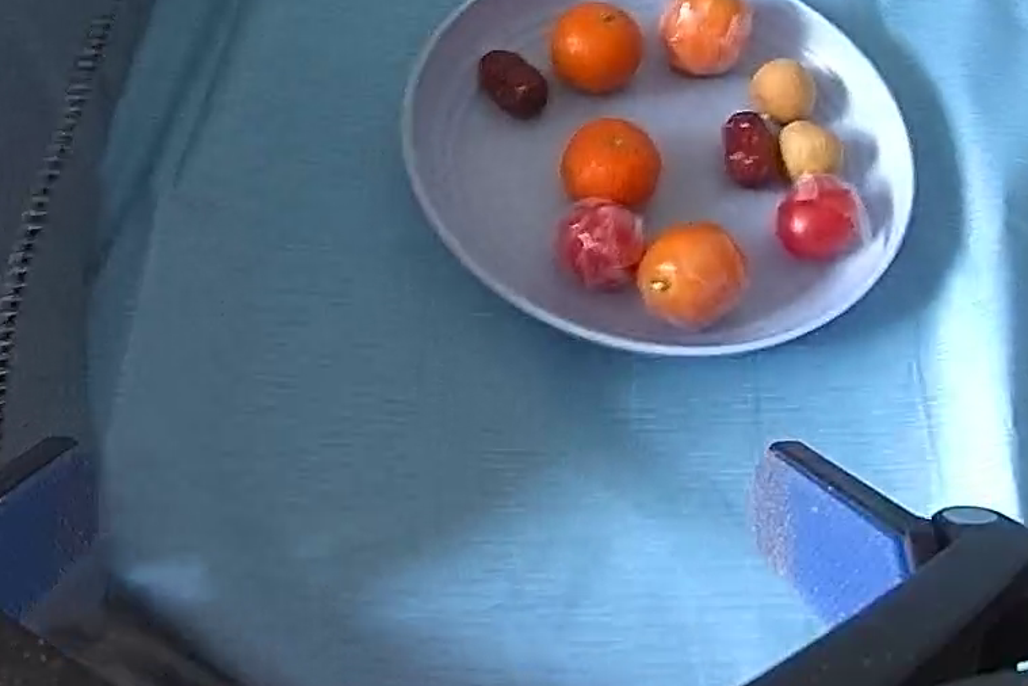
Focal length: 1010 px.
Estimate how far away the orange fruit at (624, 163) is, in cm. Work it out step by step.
True size: about 3.5 cm
Opposite edges: (562, 153), (659, 169)
Size in the image = sqrt((659 - 562)^2 + (169 - 153)^2) = 98 px
Distance = focal length * true size / size in the image = 1010 * 3.5 / 98 = 36.1 cm
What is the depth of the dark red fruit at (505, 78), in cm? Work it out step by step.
True size: about 3.1 cm
Opposite edges: (481, 57), (542, 110)
Size in the image = sqrt((542 - 481)^2 + (110 - 57)^2) = 81 px
Distance = focal length * true size / size in the image = 1010 * 3.1 / 81 = 38.7 cm
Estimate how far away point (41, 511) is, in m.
0.116
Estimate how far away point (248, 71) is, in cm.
39.7
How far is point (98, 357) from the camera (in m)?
0.316
